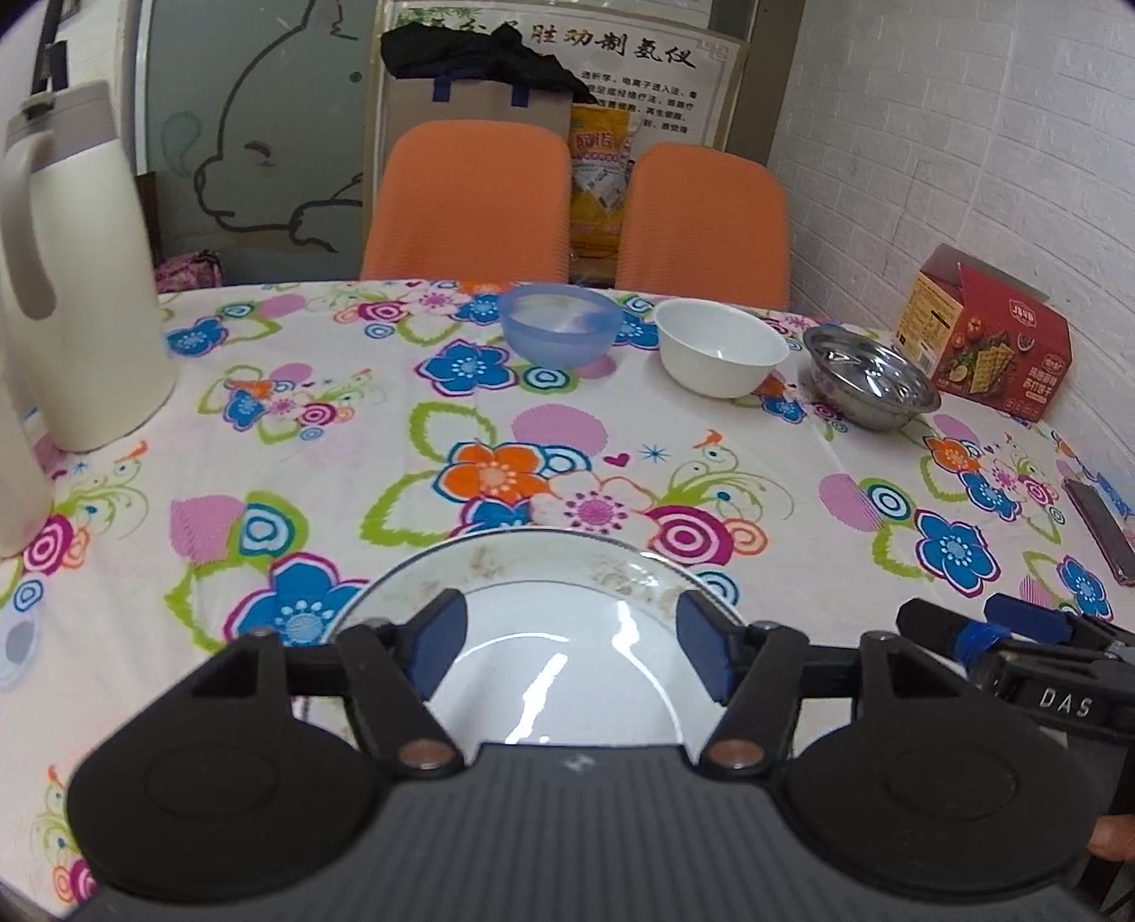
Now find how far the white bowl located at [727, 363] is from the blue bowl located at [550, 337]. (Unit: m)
around 0.129 m
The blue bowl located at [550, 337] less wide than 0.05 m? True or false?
false
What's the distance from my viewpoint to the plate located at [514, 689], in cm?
around 19.2 cm
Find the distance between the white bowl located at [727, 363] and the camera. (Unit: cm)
around 37.0 cm
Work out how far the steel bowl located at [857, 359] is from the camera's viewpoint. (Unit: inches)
around 18.2 in
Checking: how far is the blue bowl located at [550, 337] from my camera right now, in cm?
around 36.9 cm
